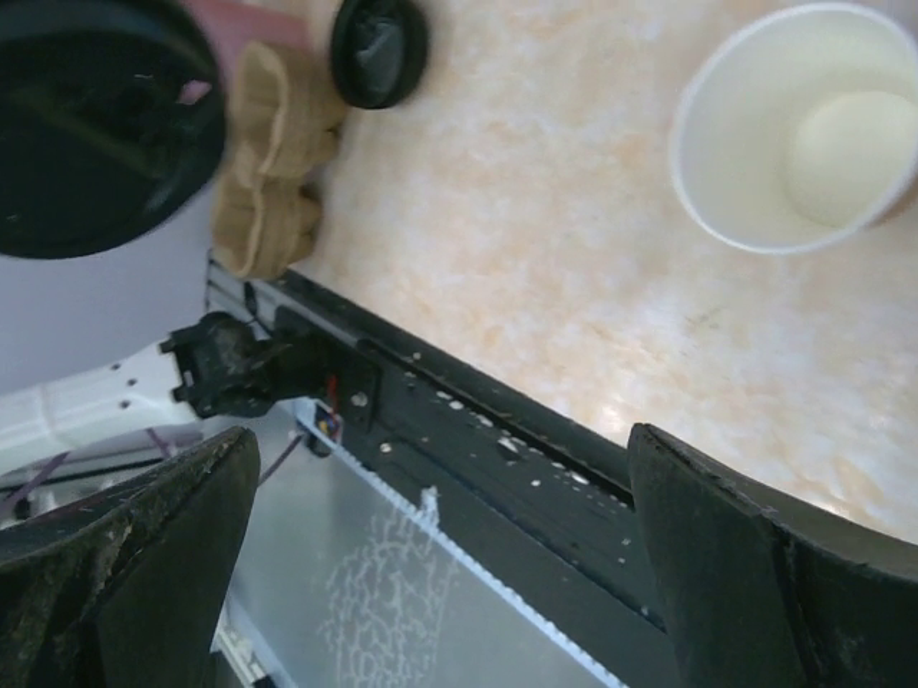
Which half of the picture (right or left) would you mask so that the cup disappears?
right
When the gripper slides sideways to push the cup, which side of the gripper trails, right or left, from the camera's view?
left
